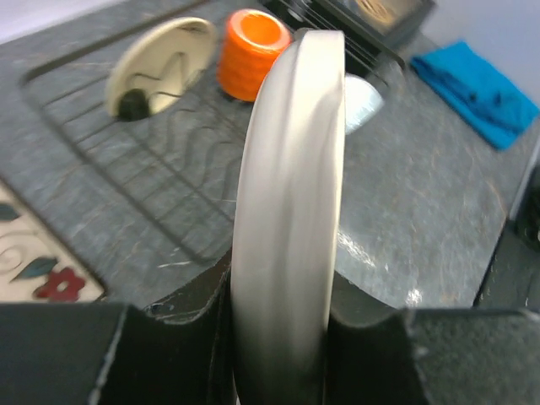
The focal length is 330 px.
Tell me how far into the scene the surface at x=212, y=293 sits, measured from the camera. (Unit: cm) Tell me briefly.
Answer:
Close to 8.8 centimeters.
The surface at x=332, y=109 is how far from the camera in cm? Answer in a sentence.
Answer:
It's about 7.8 centimeters away.
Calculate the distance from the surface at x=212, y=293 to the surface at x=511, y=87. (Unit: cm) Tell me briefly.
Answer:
About 82.9 centimeters, straight-line.
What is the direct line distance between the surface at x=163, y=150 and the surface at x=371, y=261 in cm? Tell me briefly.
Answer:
Roughly 30.8 centimeters.
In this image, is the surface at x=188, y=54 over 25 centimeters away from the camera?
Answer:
yes
